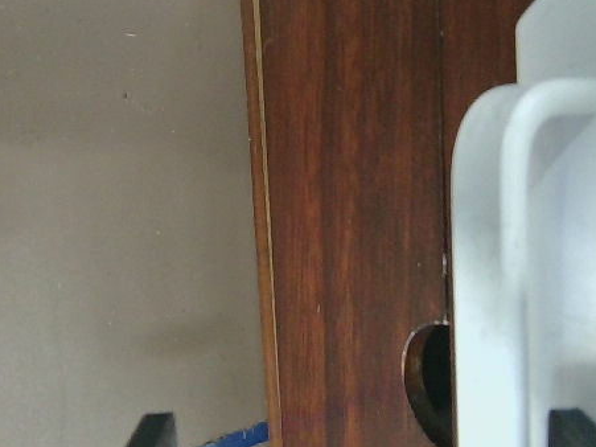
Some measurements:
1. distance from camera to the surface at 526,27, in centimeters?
Its depth is about 13.2 centimeters.
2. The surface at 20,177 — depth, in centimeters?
Around 21.9 centimeters.
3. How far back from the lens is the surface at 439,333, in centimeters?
I'd say 18.0 centimeters.
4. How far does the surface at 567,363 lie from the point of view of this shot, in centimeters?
Depth: 13.4 centimeters.
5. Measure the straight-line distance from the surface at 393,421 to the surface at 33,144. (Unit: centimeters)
About 15.7 centimeters apart.
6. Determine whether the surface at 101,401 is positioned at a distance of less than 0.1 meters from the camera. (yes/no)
no
